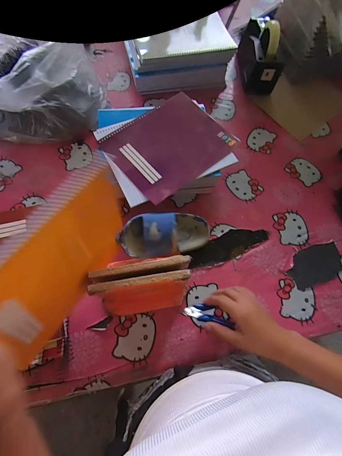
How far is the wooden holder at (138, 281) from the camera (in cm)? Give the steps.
Edges: (86, 288), (190, 278)
Actual size across the line of sight ≈ 17.7 cm
Apparent size = √((190 − 86)² + (288 − 278)²) = 104 px
Focal length ≈ 230 px
Depth = focal length × actual size ÷ apparent size = 230 × 17.7 ÷ 104 = 39.1 cm
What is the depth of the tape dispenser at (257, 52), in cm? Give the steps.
Edges: (256, 18), (263, 95)
Actual size across the line of sight ≈ 21.4 cm
Apparent size = √((263 − 256)² + (95 − 18)²) = 77 px
Depth = focal length × actual size ÷ apparent size = 230 × 21.4 ÷ 77 = 63.9 cm
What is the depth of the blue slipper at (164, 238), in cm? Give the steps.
Edges: (118, 239), (209, 228)
Actual size across the line of sight ≈ 17.5 cm
Apparent size = √((209 − 118)² + (239 − 228)²) = 92 px
Depth = focal length × actual size ÷ apparent size = 230 × 17.5 ÷ 92 = 43.8 cm
